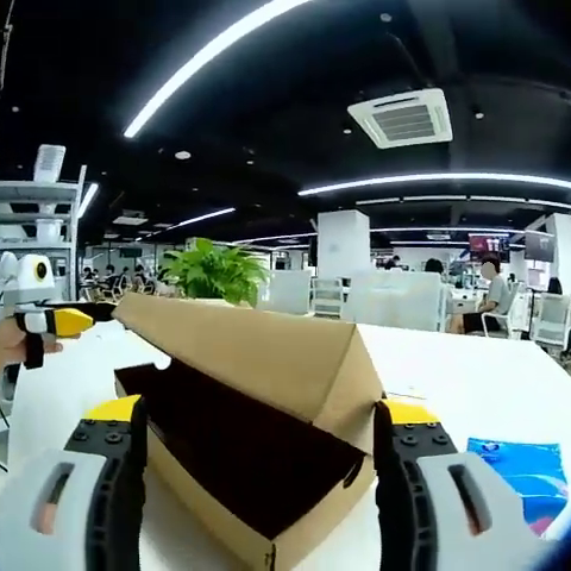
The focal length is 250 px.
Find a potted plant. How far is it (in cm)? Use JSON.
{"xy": [209, 273], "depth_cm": 80.7}
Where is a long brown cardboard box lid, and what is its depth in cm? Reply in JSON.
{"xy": [301, 365], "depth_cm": 7.7}
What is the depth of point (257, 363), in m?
0.086
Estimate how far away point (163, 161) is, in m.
3.265
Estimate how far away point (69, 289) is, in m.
1.902
